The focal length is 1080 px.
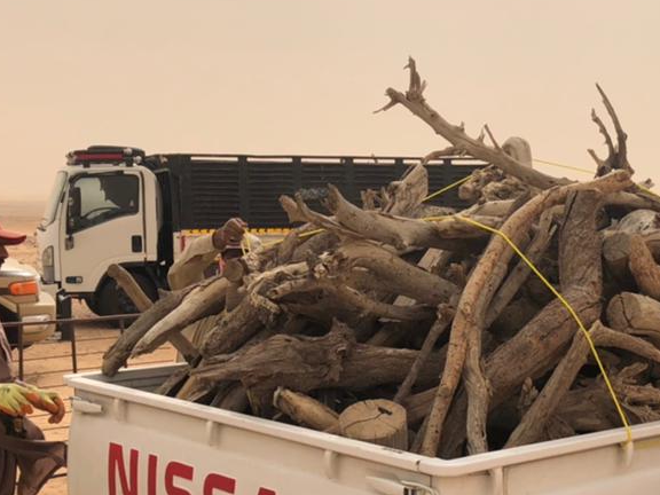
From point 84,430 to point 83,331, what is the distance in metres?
12.7

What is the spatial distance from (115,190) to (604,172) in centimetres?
1233

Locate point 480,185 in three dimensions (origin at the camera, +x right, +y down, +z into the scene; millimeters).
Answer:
(667, -276, 4769)

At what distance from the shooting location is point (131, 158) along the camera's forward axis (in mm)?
16291

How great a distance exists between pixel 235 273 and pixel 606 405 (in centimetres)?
141

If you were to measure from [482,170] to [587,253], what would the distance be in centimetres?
127

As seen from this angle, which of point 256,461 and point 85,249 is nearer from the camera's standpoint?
point 256,461

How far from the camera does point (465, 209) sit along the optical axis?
4.67 metres

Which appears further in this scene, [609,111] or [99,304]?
[99,304]

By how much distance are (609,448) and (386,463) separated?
1.98 feet

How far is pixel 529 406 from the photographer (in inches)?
128

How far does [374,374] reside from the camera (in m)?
3.48

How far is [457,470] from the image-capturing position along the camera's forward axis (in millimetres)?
2444

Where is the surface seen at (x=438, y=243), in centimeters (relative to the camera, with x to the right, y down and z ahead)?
(38, -1, 377)

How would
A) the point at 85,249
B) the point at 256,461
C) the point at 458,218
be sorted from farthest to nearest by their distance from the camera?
the point at 85,249 → the point at 458,218 → the point at 256,461

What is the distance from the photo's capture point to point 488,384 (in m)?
3.16

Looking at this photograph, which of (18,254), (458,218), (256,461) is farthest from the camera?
(18,254)

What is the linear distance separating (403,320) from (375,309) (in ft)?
0.41

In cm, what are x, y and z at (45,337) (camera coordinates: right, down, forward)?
(-289, 93, 1133)

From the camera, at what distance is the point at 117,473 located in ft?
11.9

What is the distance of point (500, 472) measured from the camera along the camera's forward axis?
8.27 feet

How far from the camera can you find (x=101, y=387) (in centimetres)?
371

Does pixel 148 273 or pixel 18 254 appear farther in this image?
pixel 18 254
